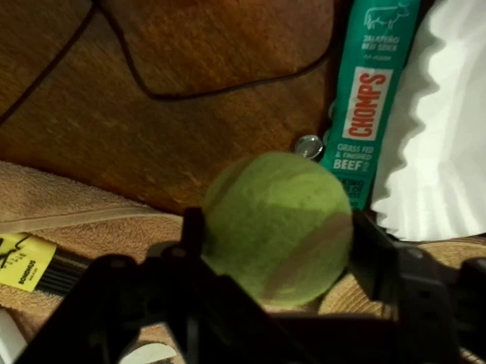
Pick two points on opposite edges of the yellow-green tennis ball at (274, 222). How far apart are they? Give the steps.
Physical size ≈ 5.9 cm
Endpoints: (215, 181), (342, 270)
Apparent size = √((342 - 215)² + (270 - 181)²) = 155 px
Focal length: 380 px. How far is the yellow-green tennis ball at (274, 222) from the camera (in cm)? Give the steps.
Depth = focal length · physical size / apparent size = 380 · 5.9 / 155 = 14.5 cm
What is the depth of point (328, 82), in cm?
24.3
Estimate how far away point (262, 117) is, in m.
0.254
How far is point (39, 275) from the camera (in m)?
0.294
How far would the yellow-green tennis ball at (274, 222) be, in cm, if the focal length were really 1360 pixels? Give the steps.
Depth = focal length · physical size / apparent size = 1360 · 5.9 / 155 = 51.8 cm
